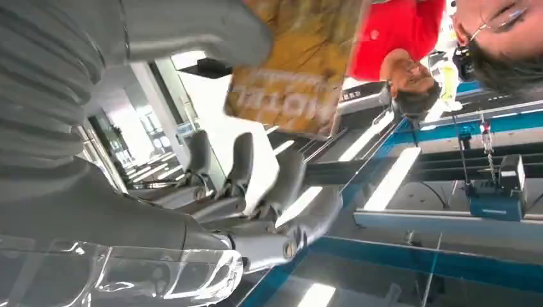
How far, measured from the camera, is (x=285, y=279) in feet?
7.918

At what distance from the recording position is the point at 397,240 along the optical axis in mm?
2387

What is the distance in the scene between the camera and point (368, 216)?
2.486 metres

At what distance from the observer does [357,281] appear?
7.130 feet

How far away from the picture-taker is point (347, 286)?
2164 millimetres

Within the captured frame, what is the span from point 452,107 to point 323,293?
1.501 meters

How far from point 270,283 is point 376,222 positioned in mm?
1063

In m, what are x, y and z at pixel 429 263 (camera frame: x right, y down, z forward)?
(1.120, 0.768, 1.958)

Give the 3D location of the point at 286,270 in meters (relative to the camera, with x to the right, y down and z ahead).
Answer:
(0.127, 1.015, 2.430)

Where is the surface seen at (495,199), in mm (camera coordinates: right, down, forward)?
(1375, 273, 1691)

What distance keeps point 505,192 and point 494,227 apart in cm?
34.2

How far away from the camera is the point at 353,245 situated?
2.266m

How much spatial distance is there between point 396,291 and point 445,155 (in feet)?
5.985

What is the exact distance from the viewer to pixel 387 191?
277.5 centimetres

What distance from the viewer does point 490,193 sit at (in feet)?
5.587

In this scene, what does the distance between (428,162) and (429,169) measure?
0.082 meters

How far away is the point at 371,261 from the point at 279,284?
785 mm

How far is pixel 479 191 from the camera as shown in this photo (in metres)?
1.747
